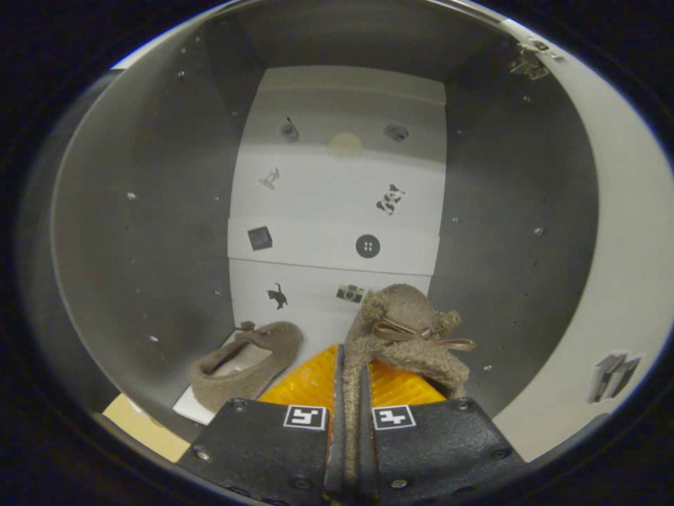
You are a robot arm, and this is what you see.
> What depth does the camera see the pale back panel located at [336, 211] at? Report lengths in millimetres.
348 mm
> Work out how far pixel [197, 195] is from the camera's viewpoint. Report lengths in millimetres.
254 mm
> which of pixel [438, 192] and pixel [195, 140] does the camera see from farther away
pixel [438, 192]
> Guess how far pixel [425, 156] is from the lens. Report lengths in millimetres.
336 mm
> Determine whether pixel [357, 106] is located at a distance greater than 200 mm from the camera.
yes
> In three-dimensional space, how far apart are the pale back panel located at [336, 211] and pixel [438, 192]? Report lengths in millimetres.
172 mm
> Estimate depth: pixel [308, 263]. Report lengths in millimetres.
356 mm
